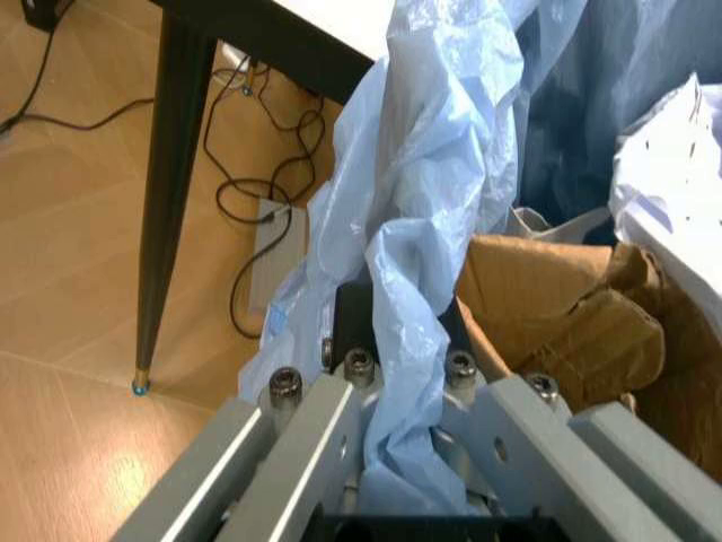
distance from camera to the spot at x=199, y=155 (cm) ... 102.0
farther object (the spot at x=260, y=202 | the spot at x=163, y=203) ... spot at x=260, y=202
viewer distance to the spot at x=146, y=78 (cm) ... 104.4
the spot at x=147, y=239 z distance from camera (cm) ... 46.5
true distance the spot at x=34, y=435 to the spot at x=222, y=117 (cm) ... 74.4
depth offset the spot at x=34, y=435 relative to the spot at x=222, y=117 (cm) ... -43.0
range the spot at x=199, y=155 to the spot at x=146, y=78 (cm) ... 24.1
